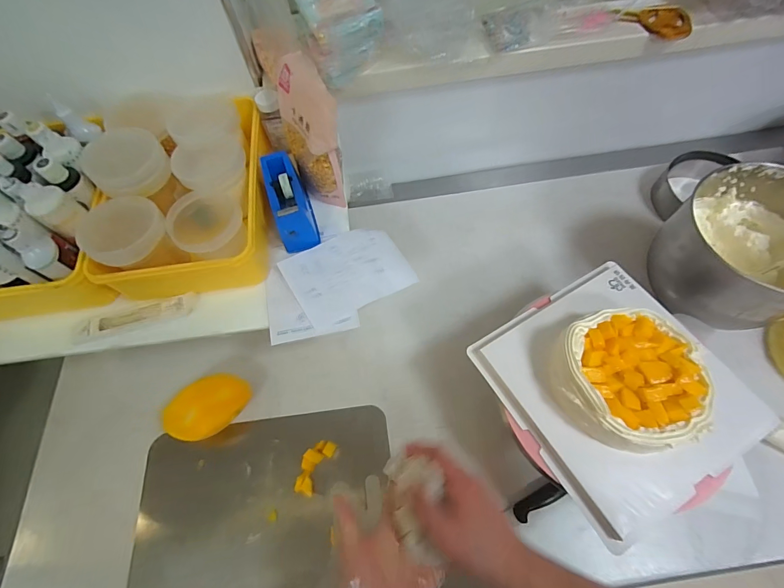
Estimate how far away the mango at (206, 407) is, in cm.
62.0
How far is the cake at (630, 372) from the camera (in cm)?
46.5
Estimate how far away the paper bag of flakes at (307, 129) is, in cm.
56.7
